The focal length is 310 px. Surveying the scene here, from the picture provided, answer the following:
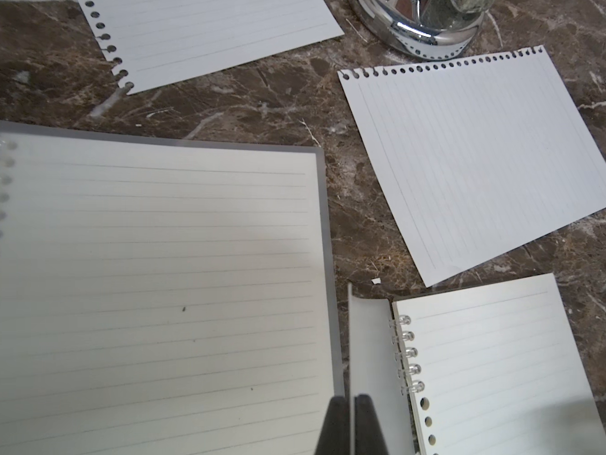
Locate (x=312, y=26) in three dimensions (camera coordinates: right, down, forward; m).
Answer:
(0.010, -0.159, 0.268)

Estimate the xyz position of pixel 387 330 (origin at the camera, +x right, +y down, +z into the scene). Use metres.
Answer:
(0.057, 0.064, 0.195)

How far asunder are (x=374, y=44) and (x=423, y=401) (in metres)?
0.273

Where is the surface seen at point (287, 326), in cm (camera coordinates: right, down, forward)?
(-0.8, 5.6, 18.7)

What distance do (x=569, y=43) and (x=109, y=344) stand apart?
0.506 meters

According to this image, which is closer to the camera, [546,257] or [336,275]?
[336,275]

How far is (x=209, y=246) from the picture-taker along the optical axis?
19.6 centimetres

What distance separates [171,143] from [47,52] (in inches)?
3.84

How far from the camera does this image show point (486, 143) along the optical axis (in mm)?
258

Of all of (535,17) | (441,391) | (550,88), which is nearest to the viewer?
(441,391)

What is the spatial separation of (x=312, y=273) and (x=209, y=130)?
0.117 metres

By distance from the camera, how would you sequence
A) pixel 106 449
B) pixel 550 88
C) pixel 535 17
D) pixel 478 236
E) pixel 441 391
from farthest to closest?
pixel 535 17
pixel 550 88
pixel 478 236
pixel 441 391
pixel 106 449

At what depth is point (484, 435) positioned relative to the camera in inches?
7.07

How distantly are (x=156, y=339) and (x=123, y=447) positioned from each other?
4.8 cm

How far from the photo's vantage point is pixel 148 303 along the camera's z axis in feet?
0.599

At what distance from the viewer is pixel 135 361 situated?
173mm

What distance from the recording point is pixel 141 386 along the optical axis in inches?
6.68

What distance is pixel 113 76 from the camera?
0.229 metres

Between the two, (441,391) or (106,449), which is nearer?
(106,449)

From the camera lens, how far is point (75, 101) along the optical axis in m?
0.220

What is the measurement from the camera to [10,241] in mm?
184

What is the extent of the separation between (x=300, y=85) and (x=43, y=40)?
0.166 metres

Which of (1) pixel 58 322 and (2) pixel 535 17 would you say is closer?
(1) pixel 58 322
